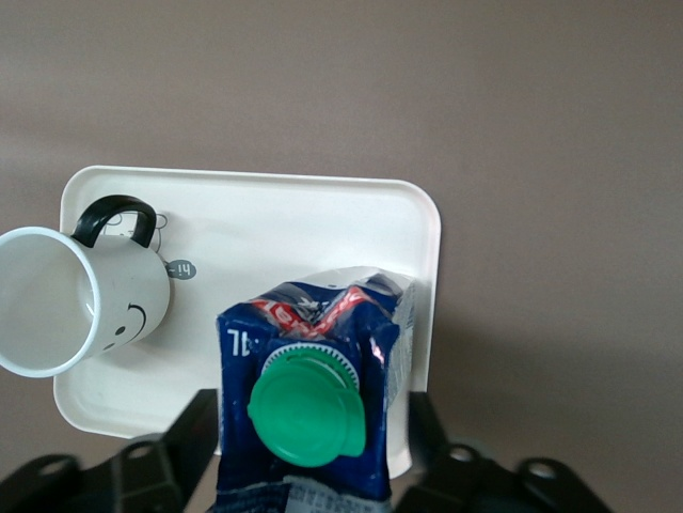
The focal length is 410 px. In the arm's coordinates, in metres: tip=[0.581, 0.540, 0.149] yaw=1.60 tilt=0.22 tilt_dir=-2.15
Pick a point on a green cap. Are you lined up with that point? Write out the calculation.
Green cap: at (306, 414)
Spot straight below the gripper: (316, 408)
Error right in the picture ≈ 0.009 m (measured in the arm's xy plane; from this camera angle, the point appears left of the landing spot)
Error up in the picture ≈ 0.017 m
Picture right, in the arm's axes = (cos(yaw), sin(yaw)) = (cos(1.60), sin(1.60)) = (-0.029, 1.000)
Picture up, in the arm's axes = (-sin(yaw), cos(yaw)) = (-1.000, -0.029)
Move = error right × picture right + error up × picture up = 0.009 × (-0.029, 1.000) + 0.017 × (-1.000, -0.029) = (-0.017, 0.009) m
New position = tip + move = (0.581, 0.540) + (-0.017, 0.009) = (0.564, 0.549) m
Distance to move = √((-0.017)² + 0.009²) = 0.019 m
Lined up (within 0.02 m)? 0.019 < 0.02, so yes
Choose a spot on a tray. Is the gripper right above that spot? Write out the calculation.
Tray: at (240, 234)
Spot straight below the gripper: (316, 408)
Error right in the picture ≈ -0.095 m
Error up in the picture ≈ 0.081 m
Picture right, in the arm's axes = (cos(yaw), sin(yaw)) = (cos(1.60), sin(1.60)) = (-0.029, 1.000)
Picture up, in the arm's axes = (-sin(yaw), cos(yaw)) = (-1.000, -0.029)
Move = error right × picture right + error up × picture up = -0.095 × (-0.029, 1.000) + 0.081 × (-1.000, -0.029) = (-0.078, -0.097) m
New position = tip + move = (0.581, 0.540) + (-0.078, -0.097) = (0.503, 0.443) m
Distance to move = √((-0.078)² + (-0.097)²) = 0.124 m
Lined up (within 0.02 m)? 0.124 ≥ 0.02, so no
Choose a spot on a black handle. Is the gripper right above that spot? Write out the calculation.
Black handle: at (98, 214)
Spot straight below the gripper: (316, 408)
Error right in the picture ≈ -0.162 m
Error up in the picture ≈ 0.092 m
Picture right, in the arm's axes = (cos(yaw), sin(yaw)) = (cos(1.60), sin(1.60)) = (-0.029, 1.000)
Picture up, in the arm's axes = (-sin(yaw), cos(yaw)) = (-1.000, -0.029)
Move = error right × picture right + error up × picture up = -0.162 × (-0.029, 1.000) + 0.092 × (-1.000, -0.029) = (-0.087, -0.165) m
New position = tip + move = (0.581, 0.540) + (-0.087, -0.165) = (0.494, 0.375) m
Distance to move = √((-0.087)² + (-0.165)²) = 0.187 m
Lined up (within 0.02 m)? 0.187 ≥ 0.02, so no
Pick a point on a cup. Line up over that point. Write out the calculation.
Cup: at (79, 298)
Spot straight below the gripper: (316, 408)
Error right in the picture ≈ -0.226 m
Error up in the picture ≈ 0.032 m
Picture right, in the arm's axes = (cos(yaw), sin(yaw)) = (cos(1.60), sin(1.60)) = (-0.029, 1.000)
Picture up, in the arm's axes = (-sin(yaw), cos(yaw)) = (-1.000, -0.029)
Move = error right × picture right + error up × picture up = -0.226 × (-0.029, 1.000) + 0.032 × (-1.000, -0.029) = (-0.025, -0.227) m
New position = tip + move = (0.581, 0.540) + (-0.025, -0.227) = (0.556, 0.313) m
Distance to move = √((-0.025)² + (-0.227)²) = 0.228 m
Lined up before moving (within 0.02 m)? 0.228 ≥ 0.02, so no
